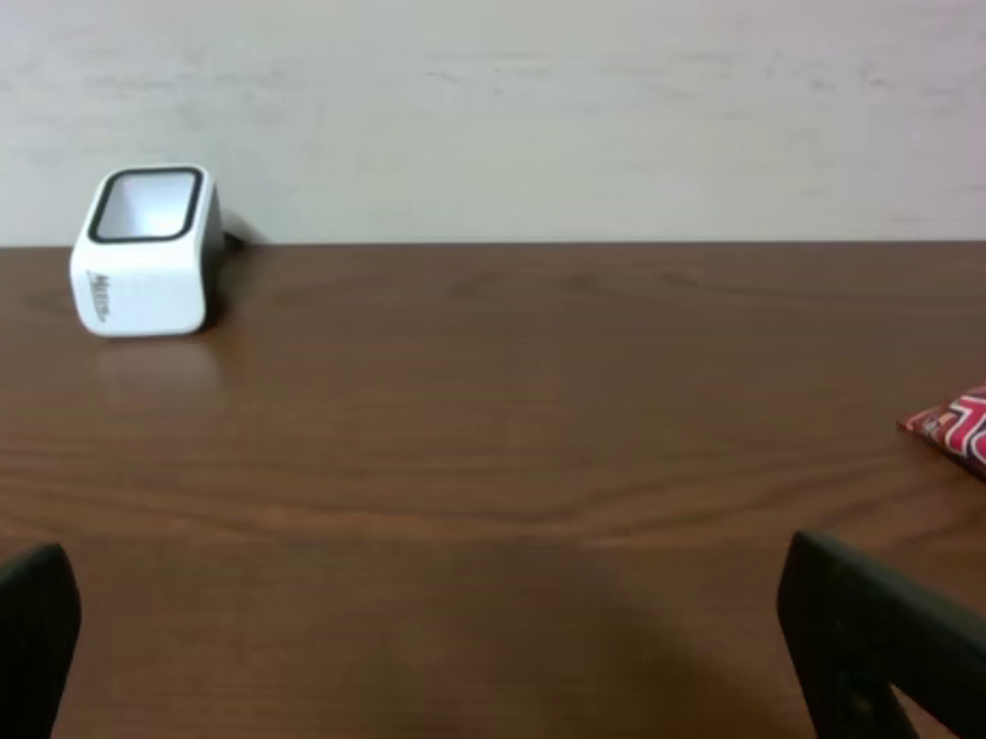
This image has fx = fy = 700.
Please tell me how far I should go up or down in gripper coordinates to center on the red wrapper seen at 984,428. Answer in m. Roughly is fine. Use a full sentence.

The TCP, moving up or down in the gripper's frame to center on the red wrapper seen at 984,428, needs to go 0.11 metres down.

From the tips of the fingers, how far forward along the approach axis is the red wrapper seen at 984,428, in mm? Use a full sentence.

The approach depth from the fingertips to the red wrapper seen at 984,428 is about 229 millimetres.

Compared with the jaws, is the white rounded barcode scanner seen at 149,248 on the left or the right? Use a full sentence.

Relative to my fingers, the white rounded barcode scanner seen at 149,248 is on my left.

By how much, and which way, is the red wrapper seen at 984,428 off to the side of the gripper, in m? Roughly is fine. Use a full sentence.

The side-to-side move that centers the gripper on the red wrapper seen at 984,428 is 0.28 metres to the right.

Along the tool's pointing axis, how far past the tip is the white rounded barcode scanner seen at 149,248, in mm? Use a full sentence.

Moving straight along its axis, the tool tip reaches the level of the white rounded barcode scanner seen at 149,248 after 361 millimetres.

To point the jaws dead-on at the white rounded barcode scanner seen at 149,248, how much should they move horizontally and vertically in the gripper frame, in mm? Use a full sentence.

To center the white rounded barcode scanner seen at 149,248 on the tool axis, the gripper moves 175 millimetres to the left and 55 millimetres down.

